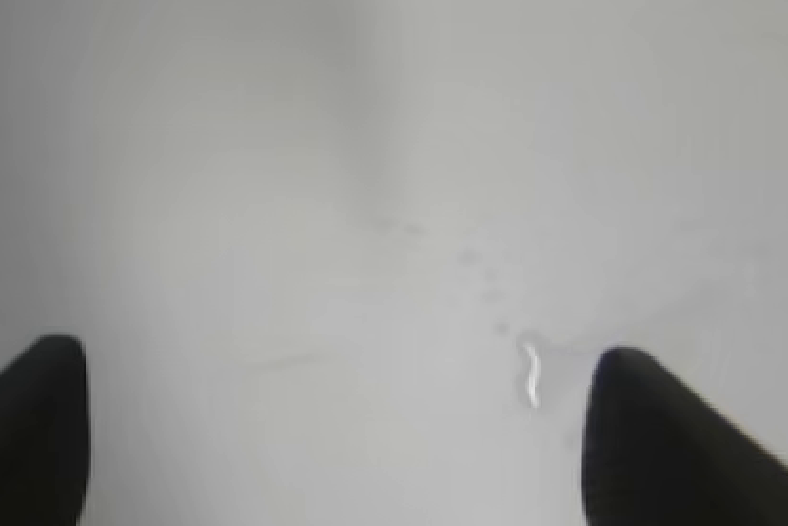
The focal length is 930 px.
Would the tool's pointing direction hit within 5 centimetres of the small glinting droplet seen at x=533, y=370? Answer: no
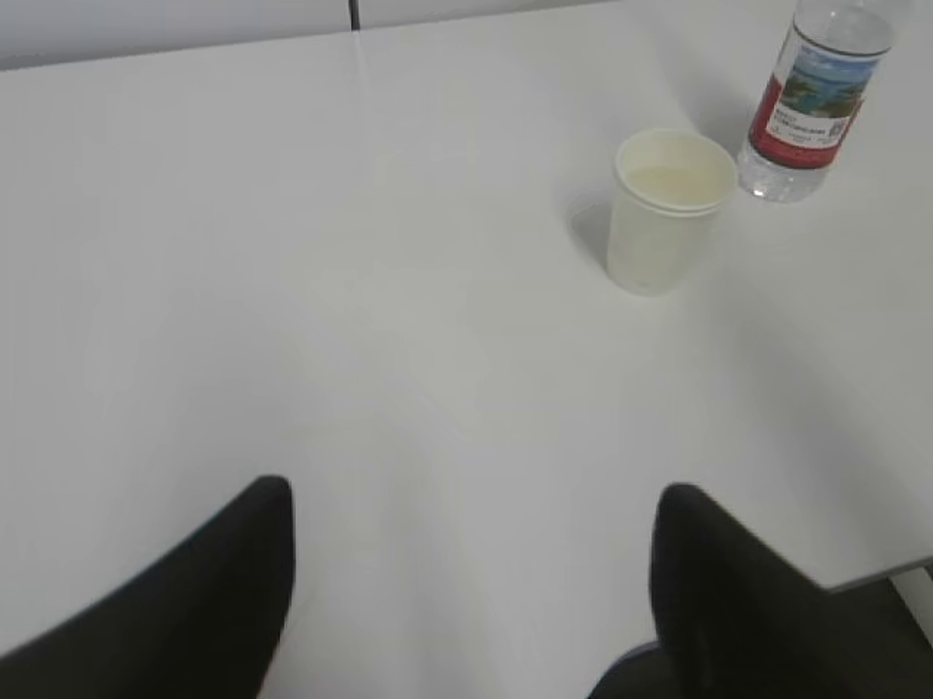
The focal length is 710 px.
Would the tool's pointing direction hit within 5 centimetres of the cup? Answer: no
